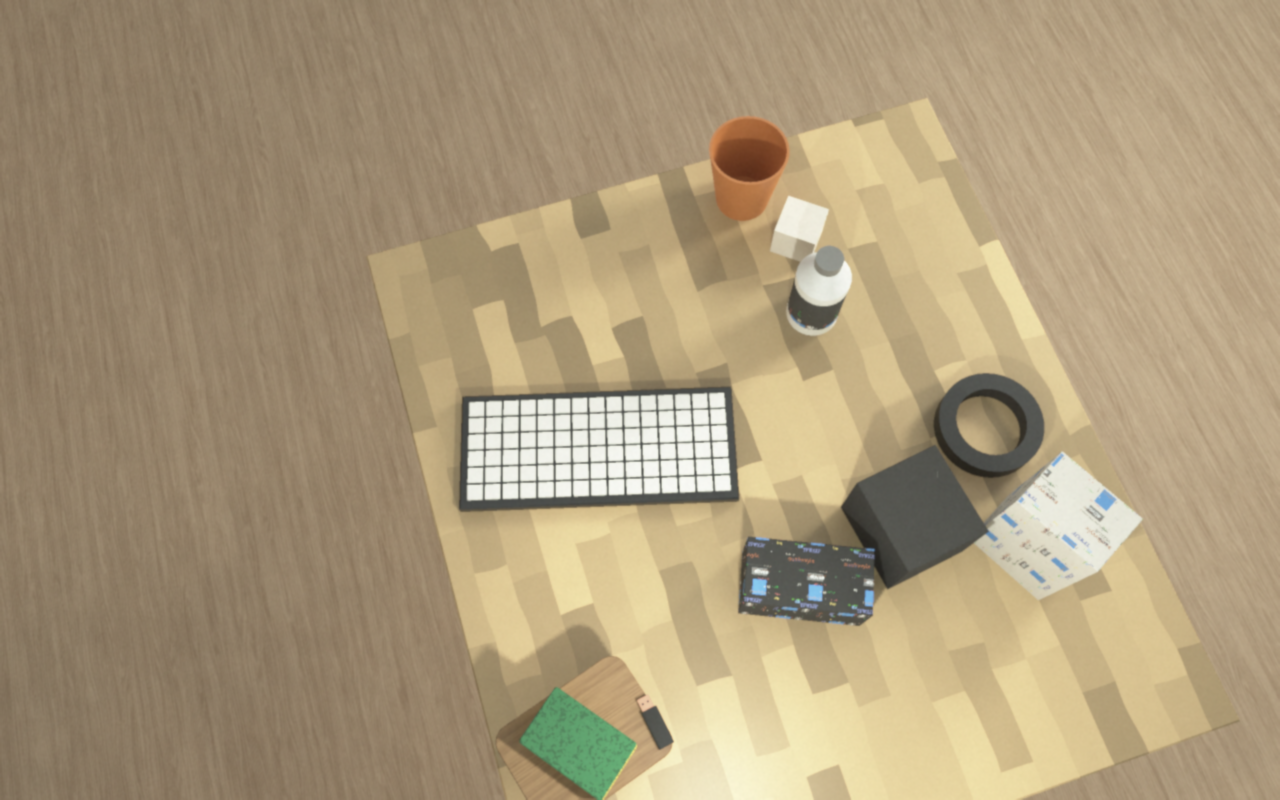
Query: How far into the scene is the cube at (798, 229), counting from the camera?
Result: approximately 1182 millimeters
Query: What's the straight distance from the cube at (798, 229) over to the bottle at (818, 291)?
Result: approximately 115 millimeters
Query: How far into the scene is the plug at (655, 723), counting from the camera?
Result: approximately 951 millimeters
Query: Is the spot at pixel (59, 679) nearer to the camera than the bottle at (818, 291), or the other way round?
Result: the bottle at (818, 291)
